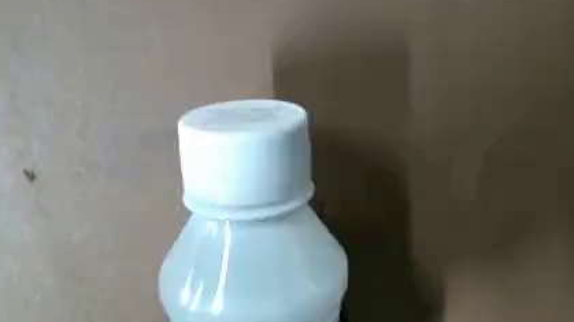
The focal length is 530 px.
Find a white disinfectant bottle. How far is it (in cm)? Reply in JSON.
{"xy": [254, 271], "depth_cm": 10.7}
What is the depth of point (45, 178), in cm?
15.5
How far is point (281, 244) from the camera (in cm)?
10.9
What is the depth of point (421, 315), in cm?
16.0
